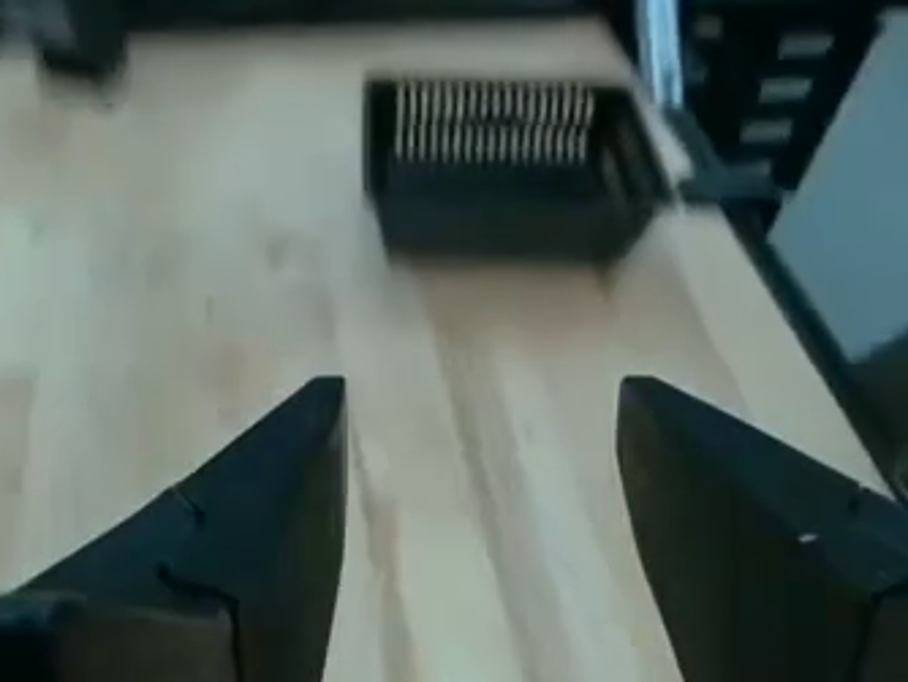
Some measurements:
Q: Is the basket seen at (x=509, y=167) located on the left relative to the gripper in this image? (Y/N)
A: N.
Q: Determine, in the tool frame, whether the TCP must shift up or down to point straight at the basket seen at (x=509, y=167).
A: Down.
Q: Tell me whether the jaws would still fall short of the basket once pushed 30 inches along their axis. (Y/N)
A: N.
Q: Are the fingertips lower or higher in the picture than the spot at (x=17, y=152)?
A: Lower.
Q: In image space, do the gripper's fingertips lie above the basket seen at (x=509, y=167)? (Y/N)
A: N.
